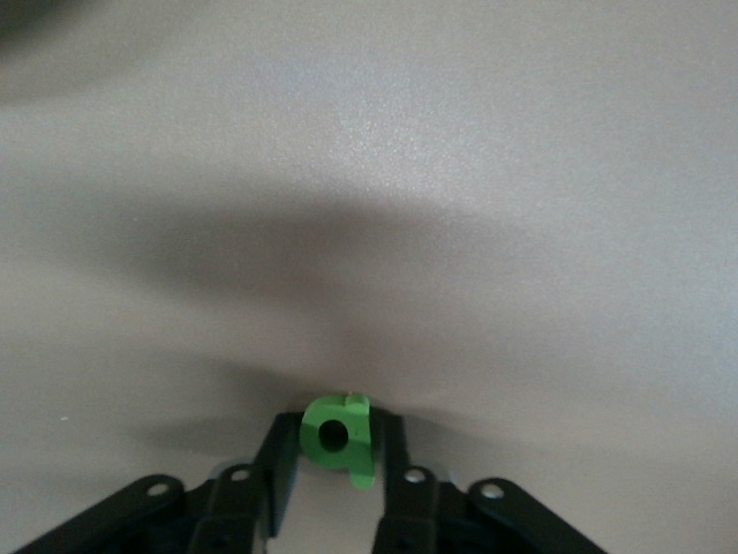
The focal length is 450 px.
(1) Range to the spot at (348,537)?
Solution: 0.168 metres.
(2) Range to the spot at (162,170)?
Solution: 0.144 metres.
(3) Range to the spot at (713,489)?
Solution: 0.169 metres.
